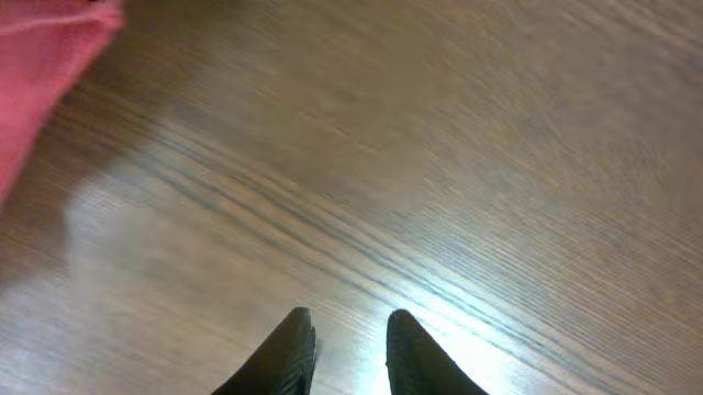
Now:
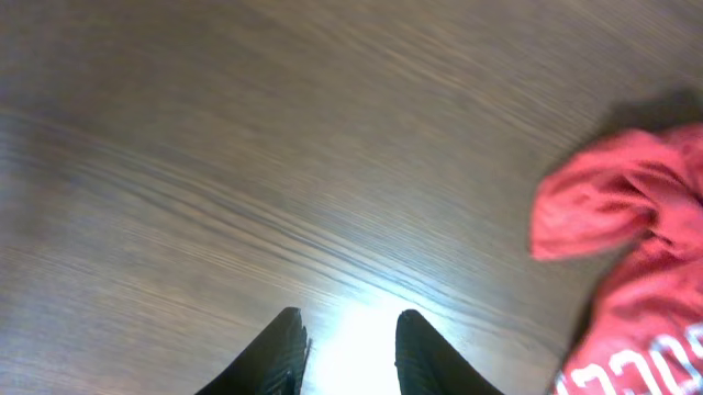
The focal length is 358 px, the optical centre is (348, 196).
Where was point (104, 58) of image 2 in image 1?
out of view
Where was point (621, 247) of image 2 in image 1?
out of view
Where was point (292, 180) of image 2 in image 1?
[390, 180]
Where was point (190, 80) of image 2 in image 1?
[254, 15]
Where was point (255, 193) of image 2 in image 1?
[333, 194]
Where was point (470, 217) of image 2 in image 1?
[660, 261]
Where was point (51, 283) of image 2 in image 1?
[58, 288]
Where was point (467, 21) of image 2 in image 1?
out of view
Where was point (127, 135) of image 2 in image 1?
[161, 95]
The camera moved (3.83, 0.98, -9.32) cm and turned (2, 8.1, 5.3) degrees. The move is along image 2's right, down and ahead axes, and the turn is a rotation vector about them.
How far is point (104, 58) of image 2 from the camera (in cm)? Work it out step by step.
In image 1: out of view, so can't triangulate
Depth by eye ≈ 24.1 cm
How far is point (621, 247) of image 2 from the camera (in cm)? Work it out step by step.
In image 1: out of view, so can't triangulate
Depth by eye ≈ 33.4 cm
